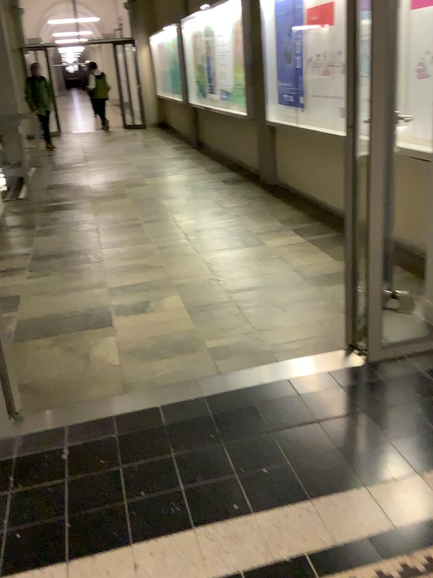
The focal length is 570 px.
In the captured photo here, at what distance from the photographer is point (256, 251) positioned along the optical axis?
449 centimetres

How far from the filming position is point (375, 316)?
2.78 meters

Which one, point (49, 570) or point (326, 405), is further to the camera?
point (326, 405)

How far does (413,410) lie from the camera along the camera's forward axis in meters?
2.38

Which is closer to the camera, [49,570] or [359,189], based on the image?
[49,570]

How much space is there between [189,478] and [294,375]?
2.62 ft

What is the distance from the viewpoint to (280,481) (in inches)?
80.8

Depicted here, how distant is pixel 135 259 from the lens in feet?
14.8

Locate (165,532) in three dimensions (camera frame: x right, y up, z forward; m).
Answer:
(-0.16, -0.78, 1.88)

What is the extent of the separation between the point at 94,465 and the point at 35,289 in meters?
2.11

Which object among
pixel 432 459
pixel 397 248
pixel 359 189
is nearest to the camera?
pixel 432 459

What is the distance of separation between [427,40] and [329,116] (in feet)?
3.95

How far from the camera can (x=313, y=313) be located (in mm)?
3335

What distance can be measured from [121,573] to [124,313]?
1952 mm

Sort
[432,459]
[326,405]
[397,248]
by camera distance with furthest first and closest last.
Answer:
[397,248] → [326,405] → [432,459]

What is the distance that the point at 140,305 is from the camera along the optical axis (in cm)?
365

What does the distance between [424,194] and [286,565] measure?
2046 mm

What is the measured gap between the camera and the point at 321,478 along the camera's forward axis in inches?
80.8

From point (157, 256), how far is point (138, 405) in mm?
2111

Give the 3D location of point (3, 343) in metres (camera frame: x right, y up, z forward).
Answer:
(-1.12, -0.29, 3.04)

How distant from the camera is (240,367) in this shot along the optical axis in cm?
281

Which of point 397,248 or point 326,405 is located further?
point 397,248

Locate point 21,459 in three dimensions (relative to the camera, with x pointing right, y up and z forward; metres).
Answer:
(-0.77, -0.67, 2.29)
